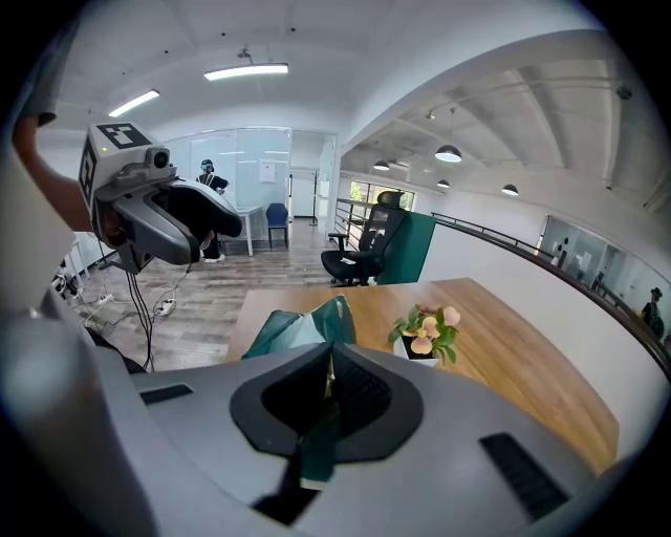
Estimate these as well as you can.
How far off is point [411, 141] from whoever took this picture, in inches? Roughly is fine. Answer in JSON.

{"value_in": 169}

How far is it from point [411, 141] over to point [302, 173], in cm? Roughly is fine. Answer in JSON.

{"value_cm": 392}

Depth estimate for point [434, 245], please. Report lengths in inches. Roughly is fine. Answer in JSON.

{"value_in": 38}

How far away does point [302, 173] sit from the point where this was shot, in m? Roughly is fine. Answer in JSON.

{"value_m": 4.50}

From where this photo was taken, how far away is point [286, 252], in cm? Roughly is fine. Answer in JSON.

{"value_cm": 280}

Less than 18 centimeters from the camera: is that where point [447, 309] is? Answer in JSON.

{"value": false}

